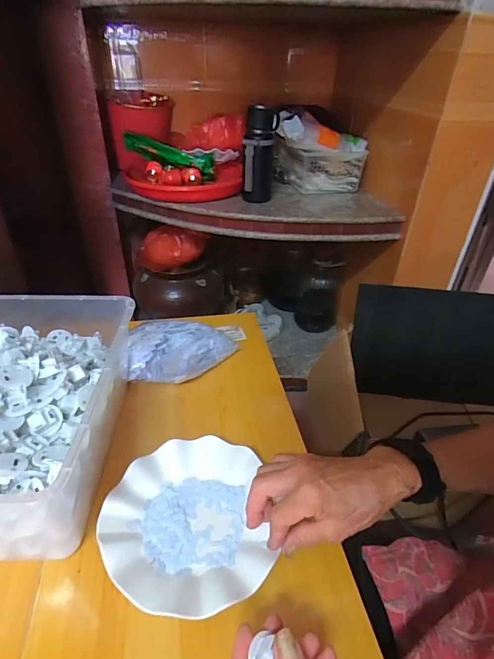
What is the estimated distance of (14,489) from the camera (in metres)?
0.33

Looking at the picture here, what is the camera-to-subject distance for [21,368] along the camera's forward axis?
408 millimetres

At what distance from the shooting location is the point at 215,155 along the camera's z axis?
1.09 meters

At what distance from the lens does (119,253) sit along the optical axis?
133.8cm

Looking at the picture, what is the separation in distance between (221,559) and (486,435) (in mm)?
296

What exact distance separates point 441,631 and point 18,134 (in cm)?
125.3

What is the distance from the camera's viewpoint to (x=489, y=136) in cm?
85.4

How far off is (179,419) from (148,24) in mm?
1221

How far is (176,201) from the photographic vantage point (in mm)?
1022

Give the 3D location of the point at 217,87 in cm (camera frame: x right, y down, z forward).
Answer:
(-9.4, -78.8, 125.8)

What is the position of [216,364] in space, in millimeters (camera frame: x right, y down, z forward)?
(-48, 56, 615)

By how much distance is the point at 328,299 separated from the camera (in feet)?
4.57

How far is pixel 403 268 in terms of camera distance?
40.08 inches

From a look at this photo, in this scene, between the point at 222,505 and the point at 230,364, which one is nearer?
the point at 222,505

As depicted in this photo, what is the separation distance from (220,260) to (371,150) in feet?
2.02

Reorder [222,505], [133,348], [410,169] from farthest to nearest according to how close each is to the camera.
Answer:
[410,169], [133,348], [222,505]

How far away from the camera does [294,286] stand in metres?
1.49

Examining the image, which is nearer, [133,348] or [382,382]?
[133,348]

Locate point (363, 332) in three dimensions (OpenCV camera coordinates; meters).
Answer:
(0.231, 0.006, 0.767)

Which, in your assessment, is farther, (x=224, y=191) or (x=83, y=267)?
(x=83, y=267)

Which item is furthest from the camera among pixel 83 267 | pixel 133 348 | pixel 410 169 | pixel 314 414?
pixel 83 267

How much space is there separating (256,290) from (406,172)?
69.0 cm

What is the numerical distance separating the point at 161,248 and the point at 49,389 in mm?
839
